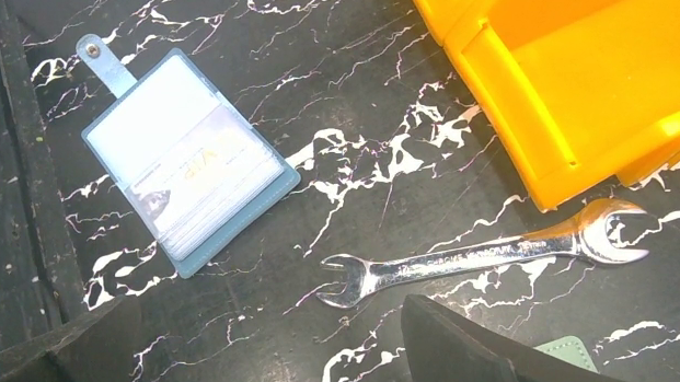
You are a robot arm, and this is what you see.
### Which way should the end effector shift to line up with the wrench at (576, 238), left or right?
Right.

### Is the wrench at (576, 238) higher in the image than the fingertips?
Yes.

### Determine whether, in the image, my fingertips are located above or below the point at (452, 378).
Above.

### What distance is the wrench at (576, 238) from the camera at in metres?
0.262 m.

